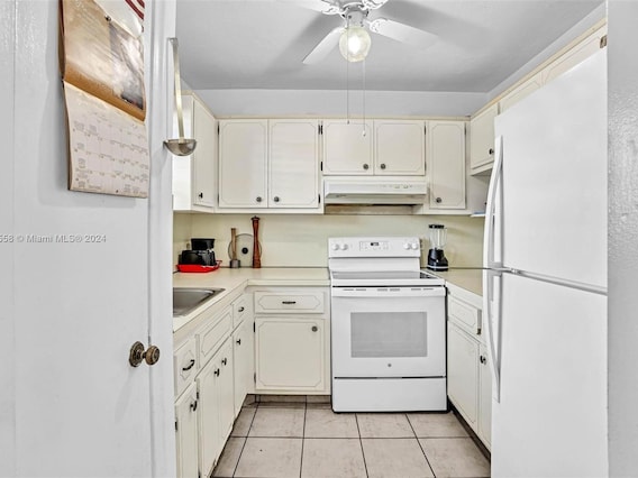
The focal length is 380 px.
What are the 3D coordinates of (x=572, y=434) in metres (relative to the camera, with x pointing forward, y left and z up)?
(1.00, -0.68, -0.52)

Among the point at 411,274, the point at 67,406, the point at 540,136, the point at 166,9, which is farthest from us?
the point at 411,274

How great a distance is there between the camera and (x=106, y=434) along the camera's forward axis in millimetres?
657

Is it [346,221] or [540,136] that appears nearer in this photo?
[540,136]

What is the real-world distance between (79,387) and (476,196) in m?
2.96

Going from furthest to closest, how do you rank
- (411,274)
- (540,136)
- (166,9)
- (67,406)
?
1. (411,274)
2. (540,136)
3. (166,9)
4. (67,406)

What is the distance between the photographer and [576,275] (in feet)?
3.21

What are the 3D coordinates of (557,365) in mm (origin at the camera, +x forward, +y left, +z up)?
(1052, -673, -356)

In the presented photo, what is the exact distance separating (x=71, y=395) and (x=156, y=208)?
0.41 metres

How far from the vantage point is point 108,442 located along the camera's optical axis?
0.66m

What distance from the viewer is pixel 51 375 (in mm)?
535

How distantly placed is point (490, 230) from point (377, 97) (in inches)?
85.8

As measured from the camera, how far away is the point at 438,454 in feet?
6.71

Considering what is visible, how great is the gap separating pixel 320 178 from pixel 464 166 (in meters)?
1.16

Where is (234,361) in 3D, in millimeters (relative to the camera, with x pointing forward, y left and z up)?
(2195, 494, -718)

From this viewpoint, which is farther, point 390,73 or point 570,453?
point 390,73

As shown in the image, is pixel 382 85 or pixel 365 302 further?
pixel 382 85

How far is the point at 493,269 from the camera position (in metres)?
1.37

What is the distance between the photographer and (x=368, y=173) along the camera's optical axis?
299 cm

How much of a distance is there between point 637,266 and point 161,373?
0.89 meters

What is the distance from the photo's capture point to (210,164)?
2822 mm

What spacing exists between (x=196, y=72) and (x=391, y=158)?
5.41 ft

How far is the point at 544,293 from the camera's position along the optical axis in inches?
43.7
